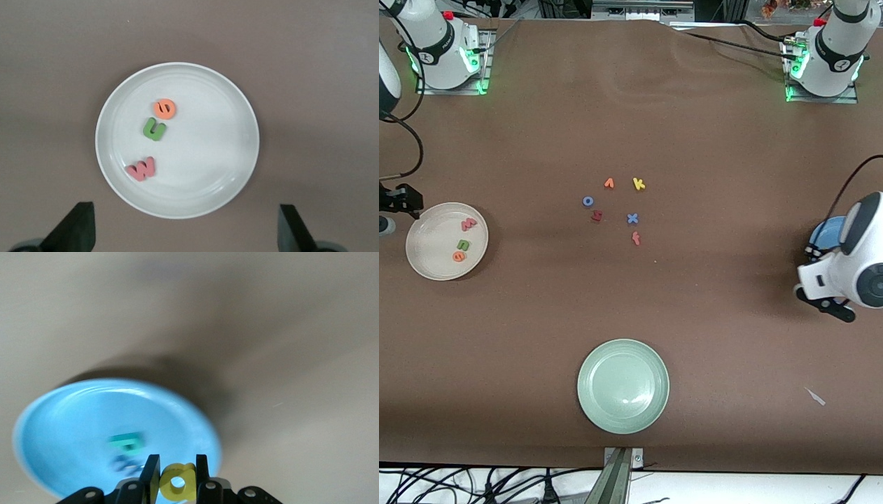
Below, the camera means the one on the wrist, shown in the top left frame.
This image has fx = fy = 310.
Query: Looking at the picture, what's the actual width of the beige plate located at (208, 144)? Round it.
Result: 20 centimeters.
